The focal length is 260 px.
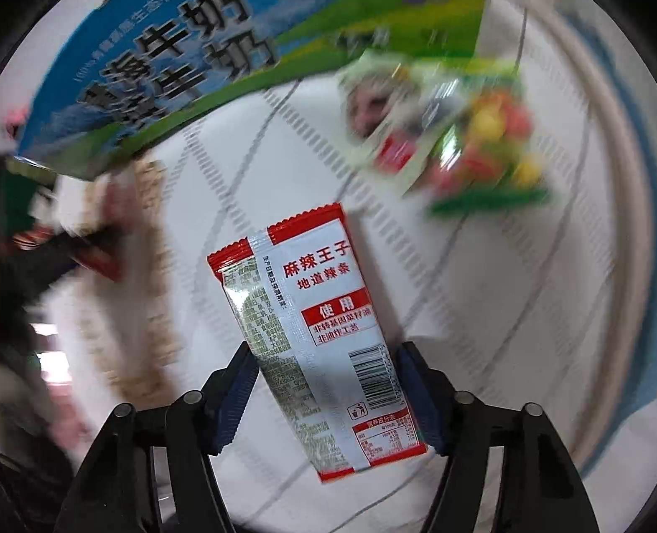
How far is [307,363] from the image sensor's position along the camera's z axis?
112mm

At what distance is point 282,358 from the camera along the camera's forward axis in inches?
4.47

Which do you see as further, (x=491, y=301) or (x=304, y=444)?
(x=304, y=444)

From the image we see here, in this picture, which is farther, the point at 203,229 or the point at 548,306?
the point at 203,229

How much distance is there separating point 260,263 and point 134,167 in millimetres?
136

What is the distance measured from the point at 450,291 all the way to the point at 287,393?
0.088 m

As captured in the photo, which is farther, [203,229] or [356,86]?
[203,229]

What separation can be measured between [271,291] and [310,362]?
0.036 metres

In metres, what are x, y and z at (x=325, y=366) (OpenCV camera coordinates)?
(-0.001, 0.045, 0.111)

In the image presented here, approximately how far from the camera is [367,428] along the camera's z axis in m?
0.110

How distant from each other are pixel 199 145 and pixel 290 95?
0.055 m

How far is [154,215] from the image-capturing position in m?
0.131

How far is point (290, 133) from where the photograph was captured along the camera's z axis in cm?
10.4

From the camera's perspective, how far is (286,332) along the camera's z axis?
0.369ft

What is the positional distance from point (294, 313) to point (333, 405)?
49 millimetres

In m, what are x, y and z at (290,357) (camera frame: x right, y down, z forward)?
(-0.017, 0.041, 0.113)

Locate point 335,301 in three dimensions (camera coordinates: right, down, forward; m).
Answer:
(0.003, 0.015, 0.108)

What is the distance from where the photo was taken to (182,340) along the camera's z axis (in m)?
0.129

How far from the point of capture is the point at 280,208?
106mm

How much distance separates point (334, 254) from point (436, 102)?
3.09 inches

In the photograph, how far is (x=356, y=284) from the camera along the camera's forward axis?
10.7 cm
